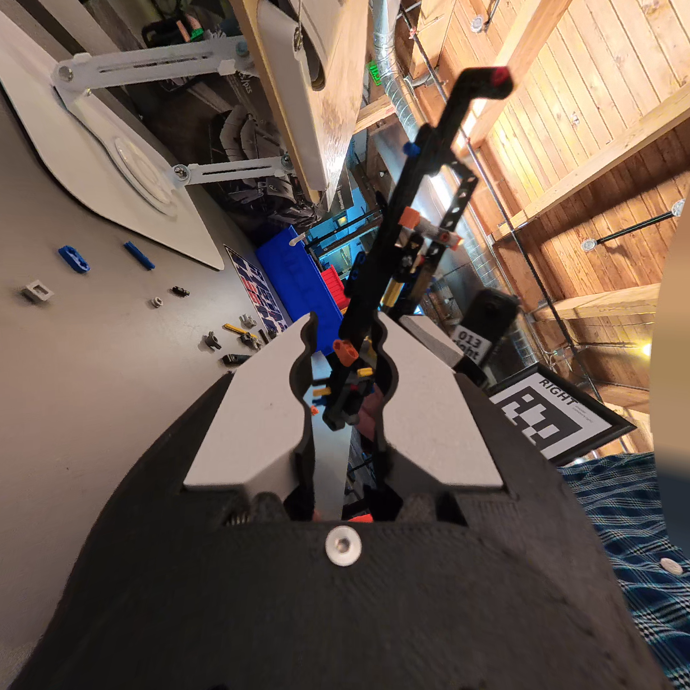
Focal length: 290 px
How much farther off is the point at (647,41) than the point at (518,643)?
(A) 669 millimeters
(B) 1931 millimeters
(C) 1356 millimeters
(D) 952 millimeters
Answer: (B)
